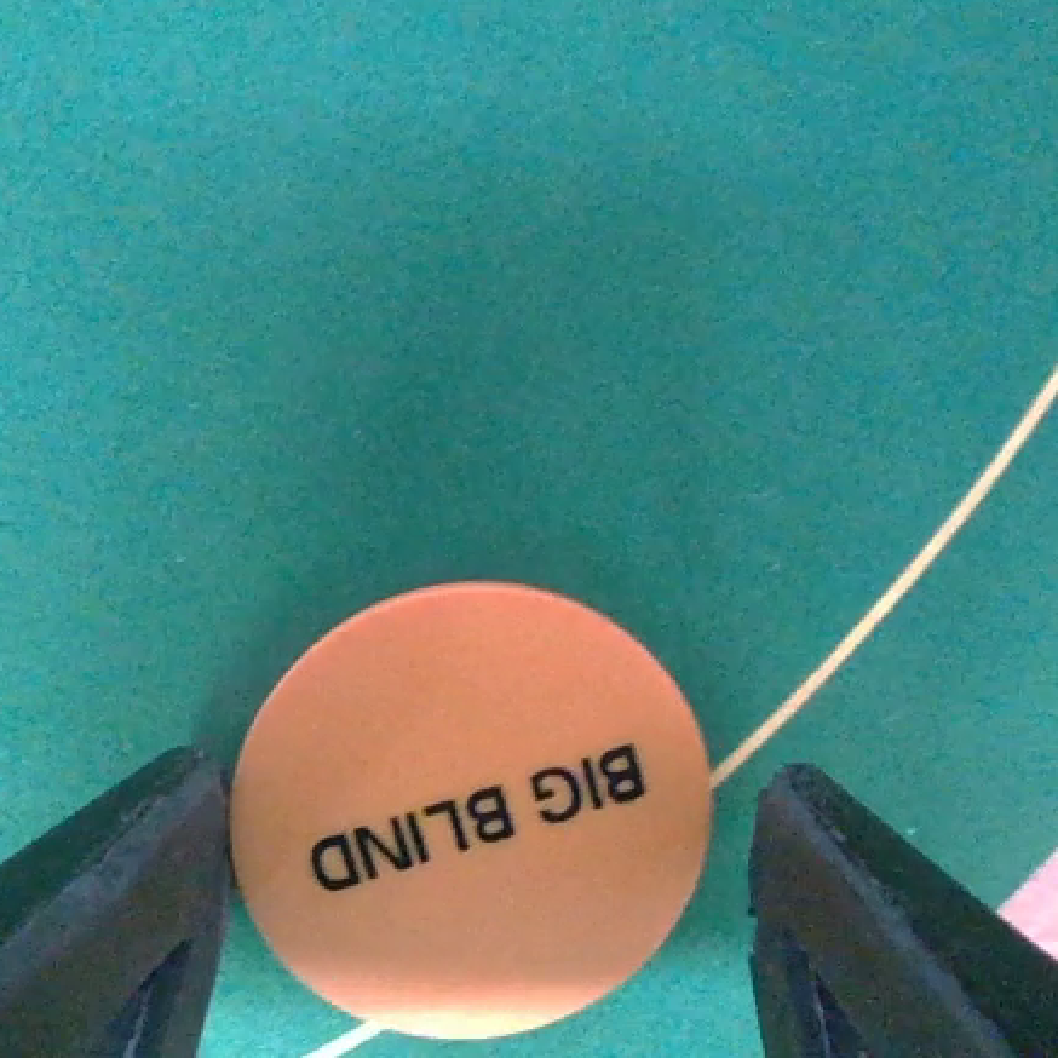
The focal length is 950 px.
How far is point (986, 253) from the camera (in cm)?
9.8
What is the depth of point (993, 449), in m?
0.101
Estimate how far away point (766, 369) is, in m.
0.097
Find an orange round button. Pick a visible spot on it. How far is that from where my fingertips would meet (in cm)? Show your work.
Where the fingertips would meet: at (498, 811), depth ≈ 9.5 cm
Orange round button: at (473, 802), depth ≈ 9.5 cm
Forward = object depth − fingertip depth = 9.5 − 9.5 = 0.0 cm
Right of the fingertips ≈ -0.3 cm
Down from the fingertips ≈ -0.1 cm
Distance = √(forward² + right² + down²) = √(0.0² + (-0.3)² + (-0.1)²) = 0.3 cm
